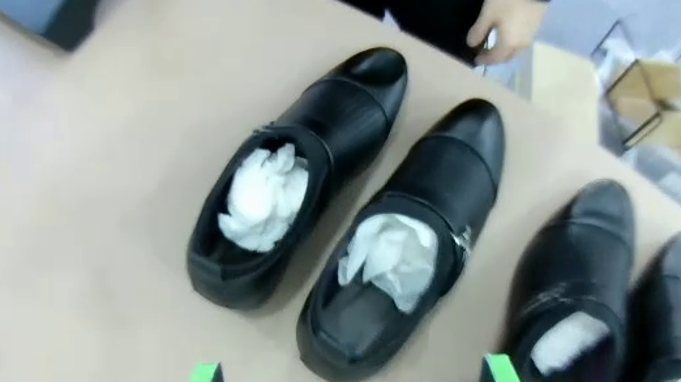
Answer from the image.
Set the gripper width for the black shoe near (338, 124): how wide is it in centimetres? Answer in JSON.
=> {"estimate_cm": 7.1}
